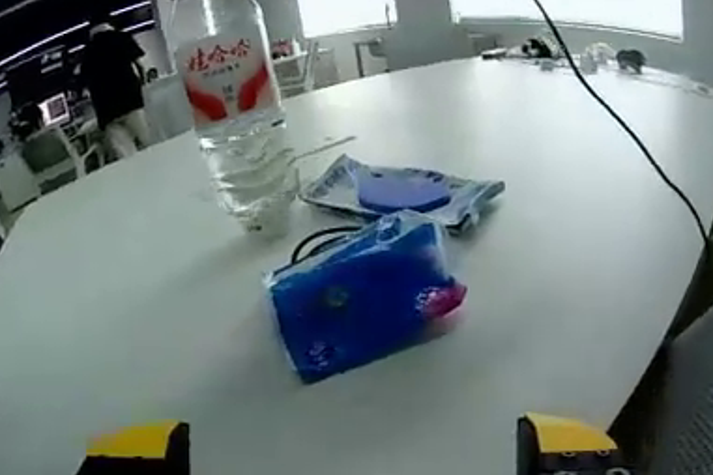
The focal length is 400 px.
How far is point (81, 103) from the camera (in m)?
2.769
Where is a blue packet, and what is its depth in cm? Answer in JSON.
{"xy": [363, 189], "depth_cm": 45.5}
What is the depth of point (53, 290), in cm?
40.7
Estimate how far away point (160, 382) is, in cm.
26.2
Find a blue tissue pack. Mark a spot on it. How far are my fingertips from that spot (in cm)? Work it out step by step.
Where the fingertips would meet: pixel (344, 401), depth: about 12.4 cm
Blue tissue pack: pixel (363, 300), depth: about 27.7 cm
Ahead = object depth - fingertip depth = 27.7 - 12.4 = 15.3 cm
Right of the fingertips: about 1.1 cm
Down from the fingertips: about -1.5 cm
Total distance = sqrt(ahead^2 + right^2 + down^2) = sqrt(15.3^2 + 1.1^2 + (-1.5)^2) = 15.4 cm
